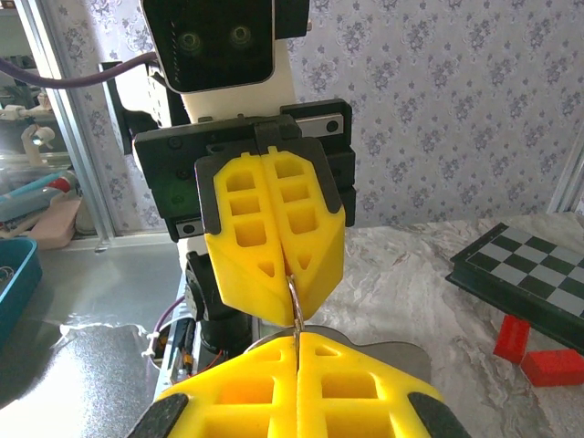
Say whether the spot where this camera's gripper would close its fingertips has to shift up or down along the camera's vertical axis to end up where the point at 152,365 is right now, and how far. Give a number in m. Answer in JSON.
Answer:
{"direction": "down", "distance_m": 0.156}

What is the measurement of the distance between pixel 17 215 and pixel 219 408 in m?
0.905

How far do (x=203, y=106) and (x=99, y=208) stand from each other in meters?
0.625

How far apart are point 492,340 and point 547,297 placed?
0.104 m

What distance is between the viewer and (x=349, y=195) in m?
0.192

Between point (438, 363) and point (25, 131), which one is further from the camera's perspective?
point (25, 131)

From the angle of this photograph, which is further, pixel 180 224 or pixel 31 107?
pixel 31 107

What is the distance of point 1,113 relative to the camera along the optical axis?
3.147 feet

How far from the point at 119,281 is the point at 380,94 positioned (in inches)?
22.65

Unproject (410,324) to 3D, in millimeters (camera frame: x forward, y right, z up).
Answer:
(515, 170, -152)

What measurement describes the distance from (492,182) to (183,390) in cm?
87.5

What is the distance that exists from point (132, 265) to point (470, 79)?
28.38 inches

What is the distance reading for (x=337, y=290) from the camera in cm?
58.0

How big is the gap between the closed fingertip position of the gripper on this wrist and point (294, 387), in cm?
2.7

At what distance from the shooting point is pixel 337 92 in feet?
2.153

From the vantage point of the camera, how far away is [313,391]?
65 mm

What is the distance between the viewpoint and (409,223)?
82.4 centimetres

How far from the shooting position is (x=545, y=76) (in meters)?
0.687

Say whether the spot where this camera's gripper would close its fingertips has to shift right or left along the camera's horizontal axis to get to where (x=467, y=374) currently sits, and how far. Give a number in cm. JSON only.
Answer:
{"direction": "right", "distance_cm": 21.7}

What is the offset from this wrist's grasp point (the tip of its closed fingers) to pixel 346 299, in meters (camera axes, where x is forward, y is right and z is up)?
(0.469, 0.083, -0.091)

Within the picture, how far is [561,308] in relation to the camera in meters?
0.479

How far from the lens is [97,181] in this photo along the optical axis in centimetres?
67.3

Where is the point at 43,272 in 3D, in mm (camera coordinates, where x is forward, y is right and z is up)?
(632, -447, -95)

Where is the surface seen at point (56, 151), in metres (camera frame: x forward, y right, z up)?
(1.041, -0.699, 0.202)

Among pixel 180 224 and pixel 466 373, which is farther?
pixel 466 373

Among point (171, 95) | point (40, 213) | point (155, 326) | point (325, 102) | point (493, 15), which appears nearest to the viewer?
point (325, 102)

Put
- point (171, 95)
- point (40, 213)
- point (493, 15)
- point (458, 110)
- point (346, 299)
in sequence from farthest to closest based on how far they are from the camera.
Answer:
point (40, 213) → point (458, 110) → point (493, 15) → point (346, 299) → point (171, 95)
